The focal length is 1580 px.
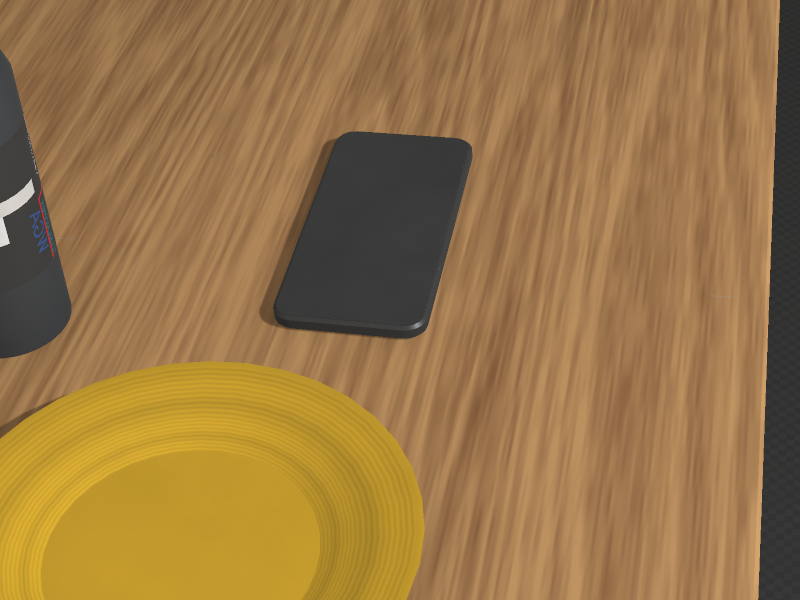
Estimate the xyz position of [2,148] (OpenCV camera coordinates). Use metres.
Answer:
(-0.174, -0.066, 0.690)

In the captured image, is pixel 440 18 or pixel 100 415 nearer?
pixel 100 415

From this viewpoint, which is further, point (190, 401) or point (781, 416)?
point (781, 416)

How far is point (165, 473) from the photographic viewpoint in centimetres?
68.8

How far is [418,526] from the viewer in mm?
641

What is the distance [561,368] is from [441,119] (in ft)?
0.697

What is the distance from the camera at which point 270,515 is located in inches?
26.24

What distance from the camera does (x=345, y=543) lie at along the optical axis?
0.647 m

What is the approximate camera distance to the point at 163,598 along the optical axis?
2.087 ft

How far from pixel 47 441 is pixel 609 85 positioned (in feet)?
1.290

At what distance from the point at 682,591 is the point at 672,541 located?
0.026 meters

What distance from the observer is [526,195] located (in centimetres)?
83.1

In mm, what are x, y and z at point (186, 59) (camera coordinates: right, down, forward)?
(-128, -145, 949)

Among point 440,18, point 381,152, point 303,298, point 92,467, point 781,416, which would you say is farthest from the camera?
point 781,416

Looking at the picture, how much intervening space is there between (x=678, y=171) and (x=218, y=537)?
0.333 meters

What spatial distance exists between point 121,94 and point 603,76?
0.281 metres

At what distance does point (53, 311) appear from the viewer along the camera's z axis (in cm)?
75.7

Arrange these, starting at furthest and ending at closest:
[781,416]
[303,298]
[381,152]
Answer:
[781,416]
[381,152]
[303,298]

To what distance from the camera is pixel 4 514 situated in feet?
2.182

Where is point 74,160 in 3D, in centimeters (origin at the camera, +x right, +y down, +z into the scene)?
(-18.1, -7.7, 87.6)

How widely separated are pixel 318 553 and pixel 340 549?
0.033 feet

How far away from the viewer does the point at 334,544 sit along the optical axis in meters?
0.650
